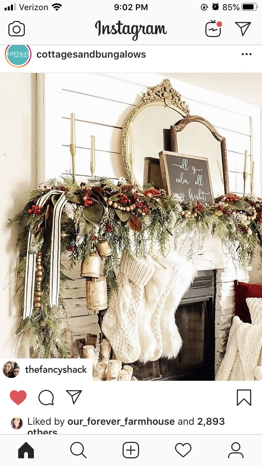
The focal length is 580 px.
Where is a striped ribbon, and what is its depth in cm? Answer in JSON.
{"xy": [53, 257], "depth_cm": 258.6}
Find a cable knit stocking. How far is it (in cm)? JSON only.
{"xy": [126, 308], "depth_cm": 307.0}
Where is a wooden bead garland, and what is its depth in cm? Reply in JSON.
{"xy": [38, 281], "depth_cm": 266.2}
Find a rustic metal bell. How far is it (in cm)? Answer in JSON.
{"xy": [96, 294], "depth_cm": 275.7}
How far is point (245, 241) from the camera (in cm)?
331.2
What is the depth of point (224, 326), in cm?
386.7
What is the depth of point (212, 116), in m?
3.691
